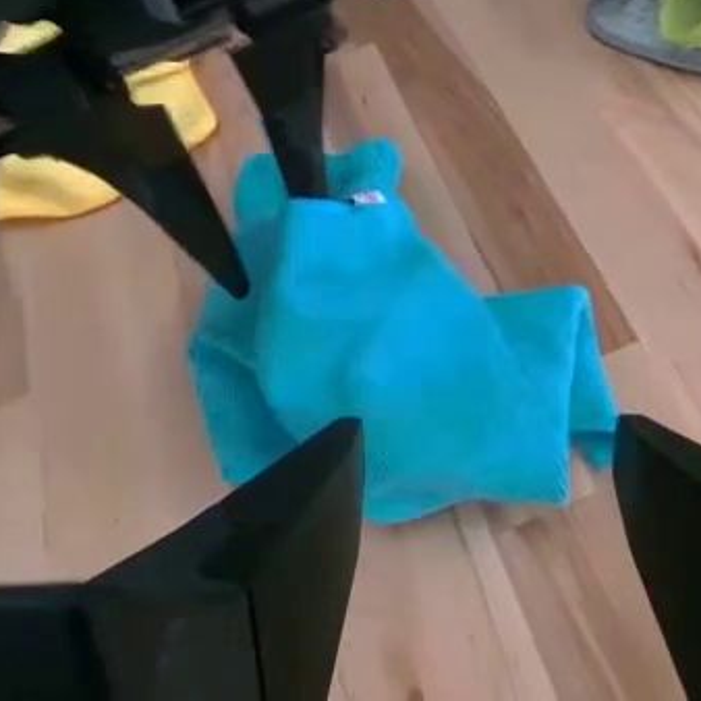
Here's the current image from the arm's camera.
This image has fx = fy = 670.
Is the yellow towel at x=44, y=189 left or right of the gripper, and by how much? 8.9 inches to the left
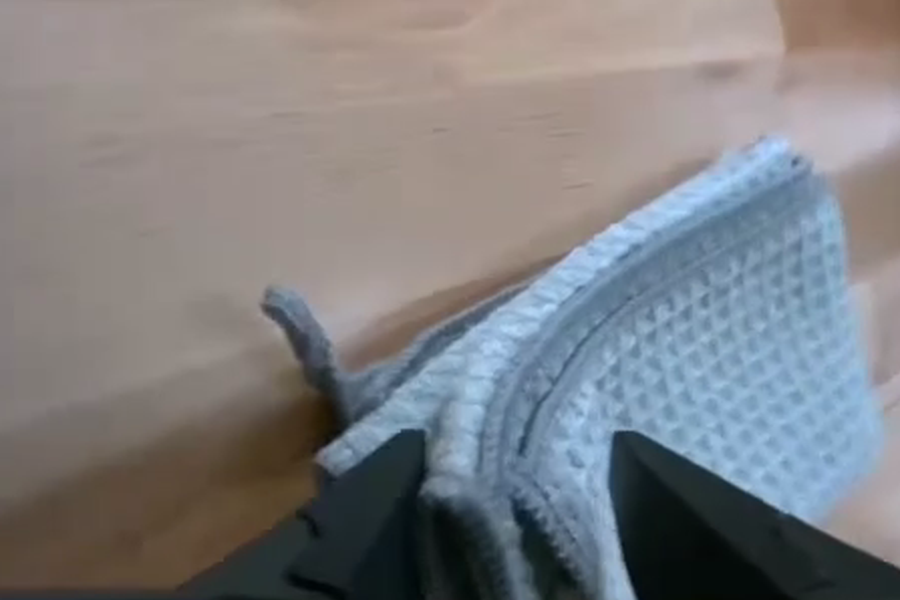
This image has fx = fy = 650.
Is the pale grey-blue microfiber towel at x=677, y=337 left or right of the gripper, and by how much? 1.7 inches to the right
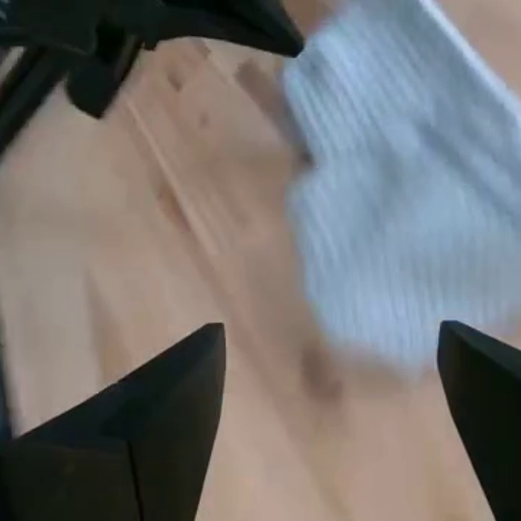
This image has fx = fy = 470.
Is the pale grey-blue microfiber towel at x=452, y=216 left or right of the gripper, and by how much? 2.6 inches to the right
